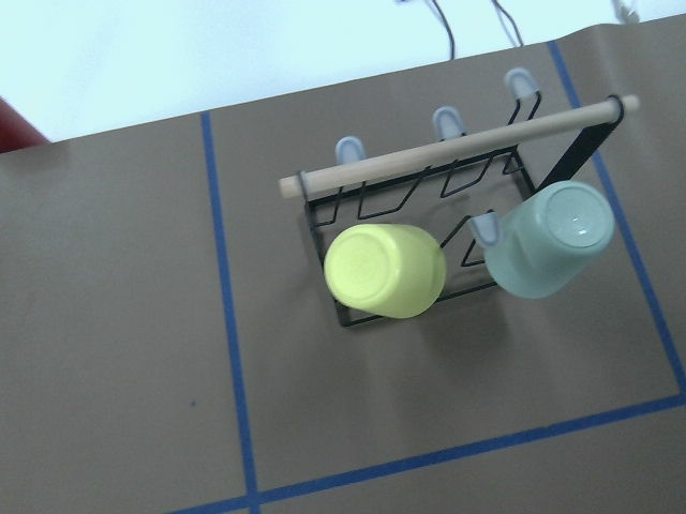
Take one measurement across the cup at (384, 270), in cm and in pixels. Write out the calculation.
Real size ≈ 6.3 cm
Opposite edges: (384, 224), (384, 315)
Apparent size = 315 − 224 = 91 px
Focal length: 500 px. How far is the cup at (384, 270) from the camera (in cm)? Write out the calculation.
Depth = focal length × real size ÷ apparent size = 500 × 6.3 ÷ 91 = 34.6 cm
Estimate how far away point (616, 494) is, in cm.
42.9
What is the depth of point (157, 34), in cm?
71.3
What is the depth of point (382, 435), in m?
0.45
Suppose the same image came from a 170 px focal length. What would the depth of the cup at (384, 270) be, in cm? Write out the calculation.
Depth = focal length × real size ÷ apparent size = 170 × 6.3 ÷ 91 = 11.8 cm
